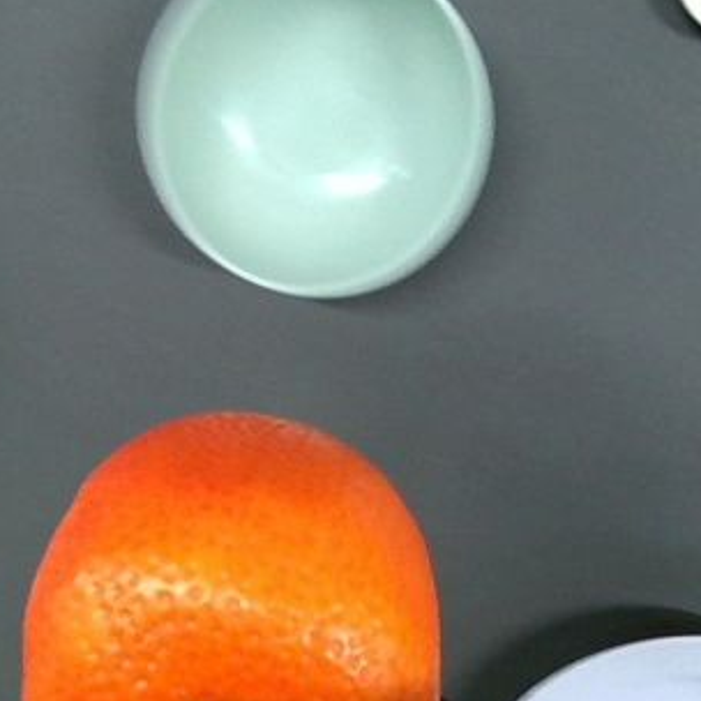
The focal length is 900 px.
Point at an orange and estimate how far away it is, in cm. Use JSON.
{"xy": [231, 619], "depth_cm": 11.9}
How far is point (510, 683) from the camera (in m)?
0.518
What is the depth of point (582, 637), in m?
0.503
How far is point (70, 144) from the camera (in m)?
0.412
